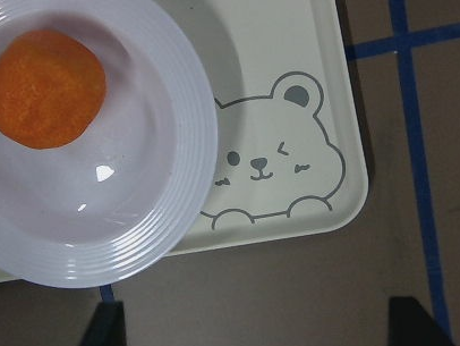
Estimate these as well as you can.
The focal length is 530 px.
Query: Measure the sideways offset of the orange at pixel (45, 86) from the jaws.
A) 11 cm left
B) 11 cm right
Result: A)
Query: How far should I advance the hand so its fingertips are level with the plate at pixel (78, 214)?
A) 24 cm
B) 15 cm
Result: A)
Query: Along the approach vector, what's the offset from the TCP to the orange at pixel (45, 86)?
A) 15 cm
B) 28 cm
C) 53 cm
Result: A)
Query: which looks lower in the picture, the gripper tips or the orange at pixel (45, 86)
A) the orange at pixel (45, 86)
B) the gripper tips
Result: B)
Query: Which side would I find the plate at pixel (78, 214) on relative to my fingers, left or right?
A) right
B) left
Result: B)
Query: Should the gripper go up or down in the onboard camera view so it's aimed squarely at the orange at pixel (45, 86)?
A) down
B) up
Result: B)
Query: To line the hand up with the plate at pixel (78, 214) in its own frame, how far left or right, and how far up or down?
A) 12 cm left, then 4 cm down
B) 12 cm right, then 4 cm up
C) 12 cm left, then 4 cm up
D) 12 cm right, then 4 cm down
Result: A)
